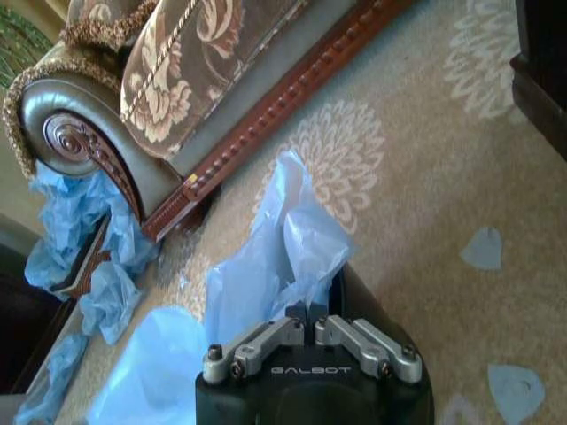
- Need depth of point <155, 227> from the camera. (in mm)
= 1063
- Need depth of point <359, 123> from the camera. (in mm)
= 765
- Need depth of point <78, 52> from the camera. (in mm)
= 812
- Need depth of point <516, 120> from the camera. (in mm)
= 496
- Need depth of point <25, 305> from the camera. (in mm)
= 1826
- Need depth of point <453, 186> from the camera. (in mm)
= 524
- What's the distance between point <359, 123> and point <25, 305>, in mm?
= 2225
- Work out how far point <126, 76> is from the camera's viewpoint. (in mm)
= 765
